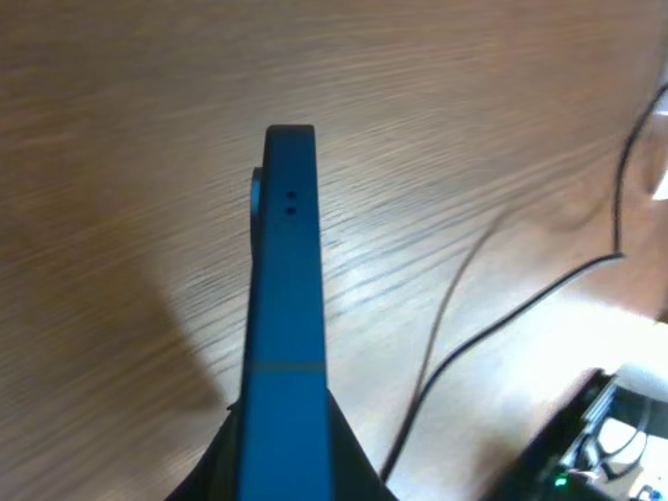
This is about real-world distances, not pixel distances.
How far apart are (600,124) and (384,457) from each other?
28.3 cm

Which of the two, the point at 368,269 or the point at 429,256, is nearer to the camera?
the point at 368,269

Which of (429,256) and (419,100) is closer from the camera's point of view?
(419,100)

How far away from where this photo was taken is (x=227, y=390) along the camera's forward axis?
17.4cm

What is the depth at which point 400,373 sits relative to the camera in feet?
0.86

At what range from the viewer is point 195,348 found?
0.514 ft

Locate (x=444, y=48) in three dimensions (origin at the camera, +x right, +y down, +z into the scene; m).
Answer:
(0.048, -0.088, 0.200)

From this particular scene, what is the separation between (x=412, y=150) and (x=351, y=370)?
11.0 centimetres

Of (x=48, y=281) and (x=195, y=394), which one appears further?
(x=195, y=394)

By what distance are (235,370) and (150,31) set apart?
0.395ft

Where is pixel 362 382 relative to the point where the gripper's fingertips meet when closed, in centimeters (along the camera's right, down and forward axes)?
(2.3, 3.4, 14.2)

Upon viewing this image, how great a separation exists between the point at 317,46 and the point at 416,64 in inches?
2.14

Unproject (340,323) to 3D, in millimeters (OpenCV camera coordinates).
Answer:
(2, 33, 208)

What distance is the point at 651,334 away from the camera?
0.81 metres

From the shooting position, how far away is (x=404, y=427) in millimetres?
286

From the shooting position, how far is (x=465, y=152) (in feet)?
0.77

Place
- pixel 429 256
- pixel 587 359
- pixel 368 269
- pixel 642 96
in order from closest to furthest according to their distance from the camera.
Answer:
pixel 368 269 → pixel 429 256 → pixel 642 96 → pixel 587 359

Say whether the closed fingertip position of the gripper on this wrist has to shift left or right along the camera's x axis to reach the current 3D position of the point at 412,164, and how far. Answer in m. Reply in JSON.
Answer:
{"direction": "right", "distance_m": 0.044}

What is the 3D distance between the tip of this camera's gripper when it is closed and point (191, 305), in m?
0.07

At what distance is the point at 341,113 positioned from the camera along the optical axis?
0.557 ft

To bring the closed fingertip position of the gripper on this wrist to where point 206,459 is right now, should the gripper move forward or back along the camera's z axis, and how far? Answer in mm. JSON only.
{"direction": "back", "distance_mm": 30}

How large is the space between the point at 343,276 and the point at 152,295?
0.282 ft

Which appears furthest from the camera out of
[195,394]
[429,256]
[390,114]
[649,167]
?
[649,167]

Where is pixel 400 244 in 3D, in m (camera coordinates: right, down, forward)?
(0.031, -0.003, 0.221)

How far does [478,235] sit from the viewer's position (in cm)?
27.2

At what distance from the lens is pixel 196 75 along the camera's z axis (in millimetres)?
127

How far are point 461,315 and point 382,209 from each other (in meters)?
0.12
